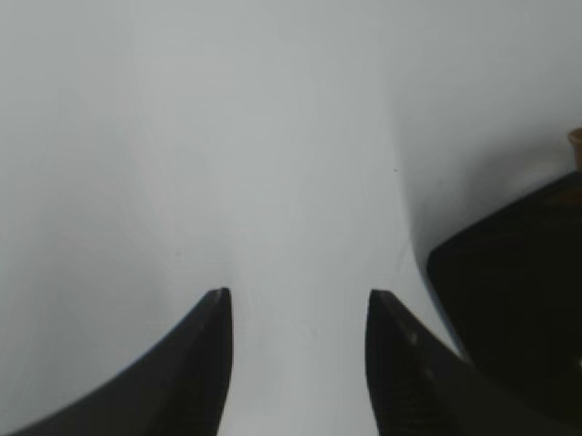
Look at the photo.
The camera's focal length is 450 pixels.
what's the forward distance to the bag at pixel (515, 292) from the fingertips along the approach axis
(A) 65 mm (B) 39 mm (C) 108 mm
Answer: C
gripper has to go left to reach the bag at pixel (515, 292)?
(A) Yes (B) No
Answer: B
